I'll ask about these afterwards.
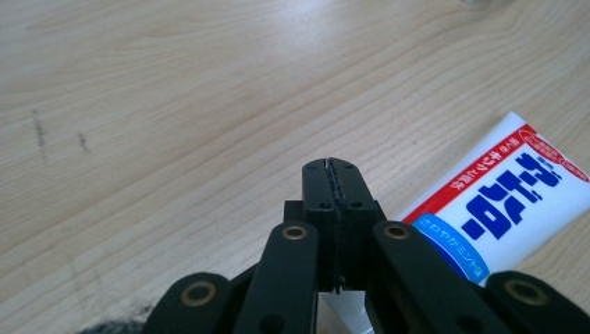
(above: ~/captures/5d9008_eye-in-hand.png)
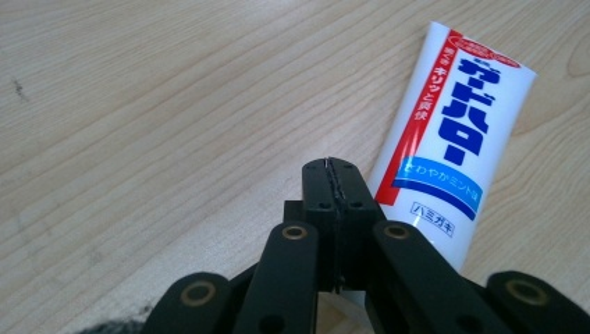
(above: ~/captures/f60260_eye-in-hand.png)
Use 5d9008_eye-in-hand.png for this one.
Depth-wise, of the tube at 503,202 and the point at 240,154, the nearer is the tube at 503,202.
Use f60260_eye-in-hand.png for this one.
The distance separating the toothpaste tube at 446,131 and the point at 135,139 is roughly 0.141 m.
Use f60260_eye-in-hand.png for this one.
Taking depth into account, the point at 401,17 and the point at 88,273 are 0.204 m apart.
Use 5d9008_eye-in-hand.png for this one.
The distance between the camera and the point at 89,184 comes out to 0.160 m.
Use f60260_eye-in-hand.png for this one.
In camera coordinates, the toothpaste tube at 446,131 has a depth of 0.127 m.
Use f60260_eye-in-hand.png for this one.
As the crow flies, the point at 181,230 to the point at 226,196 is 0.023 m.
